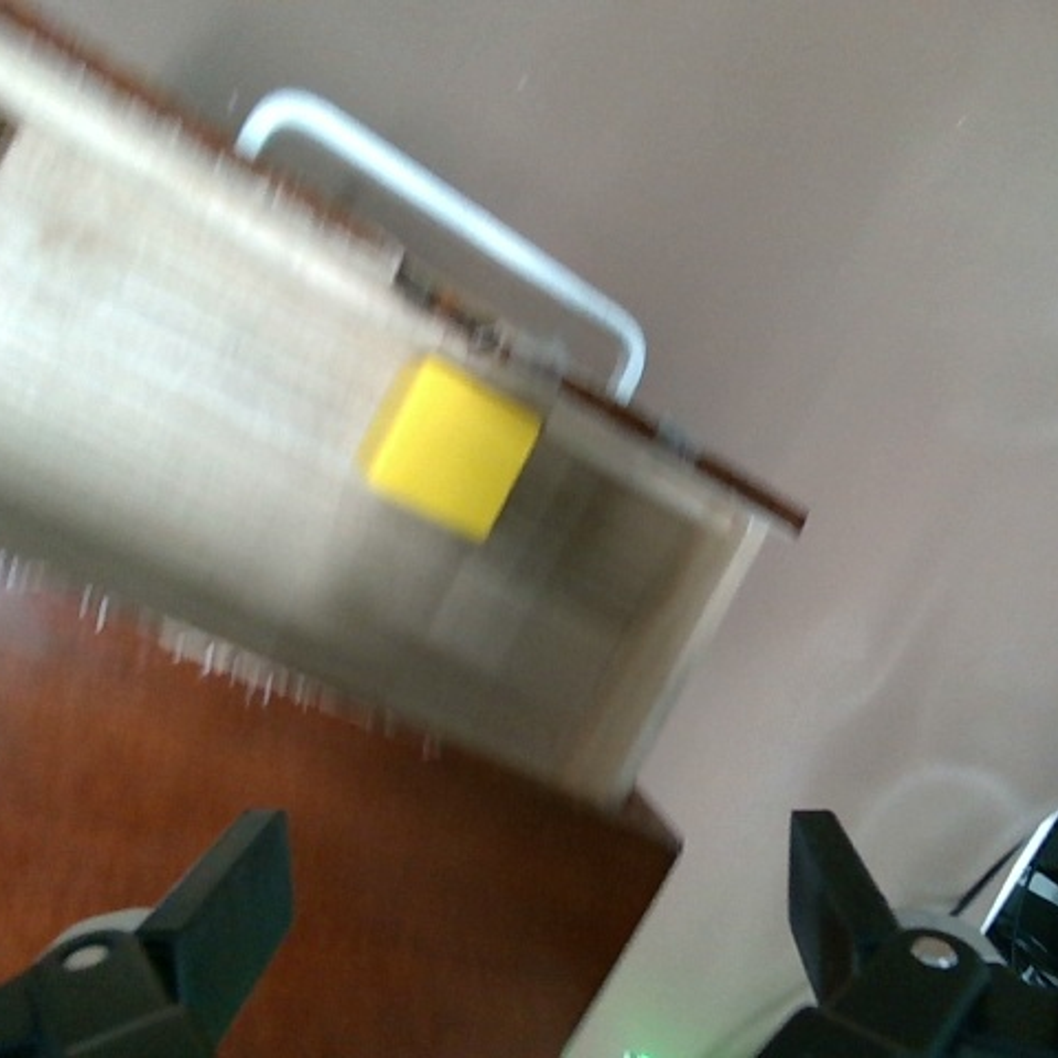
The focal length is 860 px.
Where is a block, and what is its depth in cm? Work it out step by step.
Position in the image: (452, 448)
Opposite edges: (380, 411), (515, 482)
Size in pixels = √((515 - 380)² + (482 - 411)²) = 153 px
Physical size ≈ 6.1 cm
Depth = focal length × physical size / size in pixels = 860 × 6.1 / 153 = 34.3 cm
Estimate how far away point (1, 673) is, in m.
0.23
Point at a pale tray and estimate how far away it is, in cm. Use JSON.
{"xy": [155, 422], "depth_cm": 34.6}
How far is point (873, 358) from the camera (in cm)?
55.6
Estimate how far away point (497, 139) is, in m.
0.45
